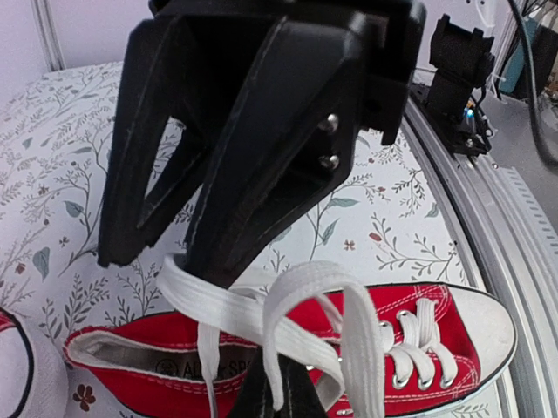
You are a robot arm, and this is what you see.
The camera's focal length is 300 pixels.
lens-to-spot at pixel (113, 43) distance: 50.8 centimeters
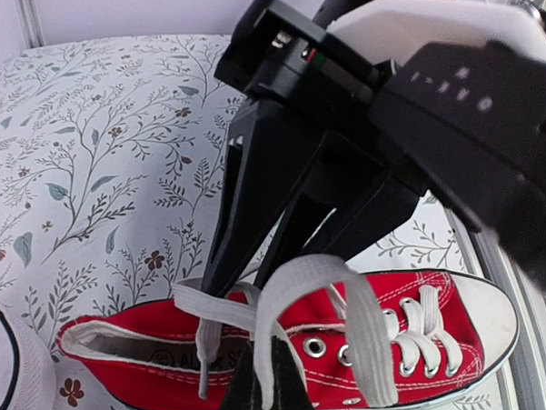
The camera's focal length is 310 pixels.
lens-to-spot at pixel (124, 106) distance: 31.6 centimeters
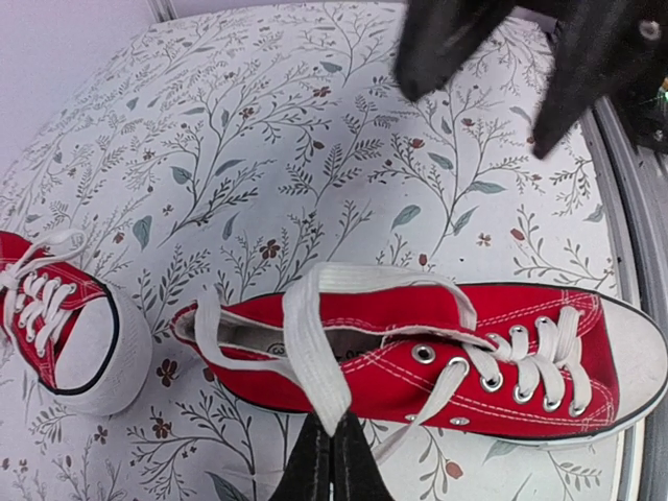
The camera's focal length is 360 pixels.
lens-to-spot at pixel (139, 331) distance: 17.9 centimeters
